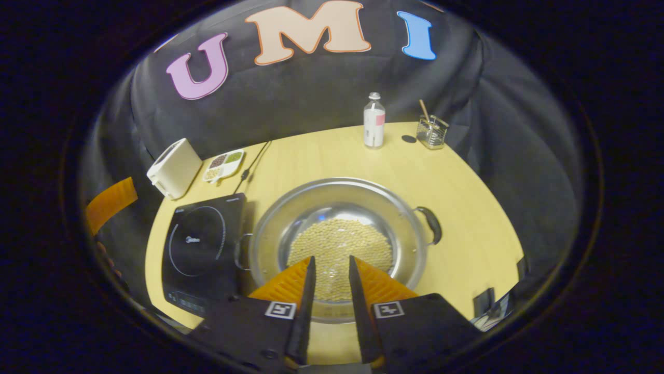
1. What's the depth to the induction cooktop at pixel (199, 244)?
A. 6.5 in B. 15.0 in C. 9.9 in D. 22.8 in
C
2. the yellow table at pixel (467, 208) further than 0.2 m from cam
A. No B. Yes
B
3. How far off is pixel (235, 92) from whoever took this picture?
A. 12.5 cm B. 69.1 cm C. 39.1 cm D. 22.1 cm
C
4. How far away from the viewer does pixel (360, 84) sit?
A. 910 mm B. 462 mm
B
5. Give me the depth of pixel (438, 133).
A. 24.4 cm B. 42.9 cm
B
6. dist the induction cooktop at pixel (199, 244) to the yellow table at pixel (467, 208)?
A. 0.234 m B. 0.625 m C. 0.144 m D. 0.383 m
B
